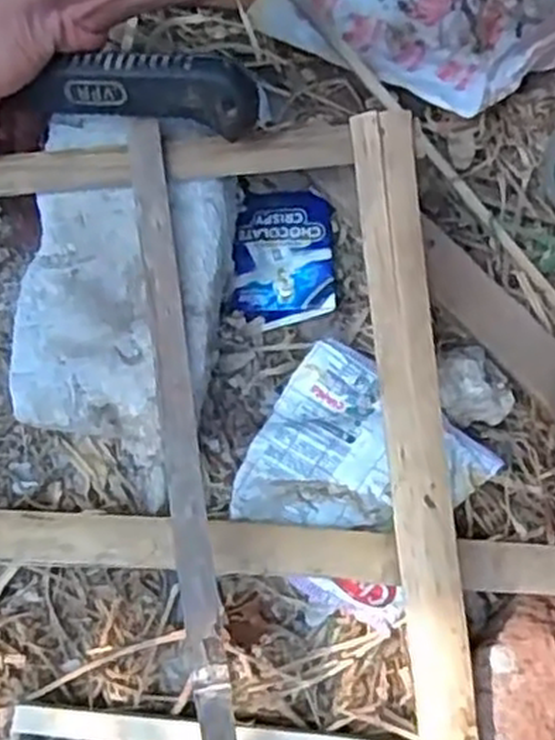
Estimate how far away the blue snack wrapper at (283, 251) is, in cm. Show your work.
Edge pixels: (282, 191), (282, 327)
True span ≈ 8.3 cm
Apparent span = 327 - 191 = 136 px
Focal length ≈ 840 px
Depth = focal length × true span / apparent span = 840 × 8.3 / 136 = 51.3 cm
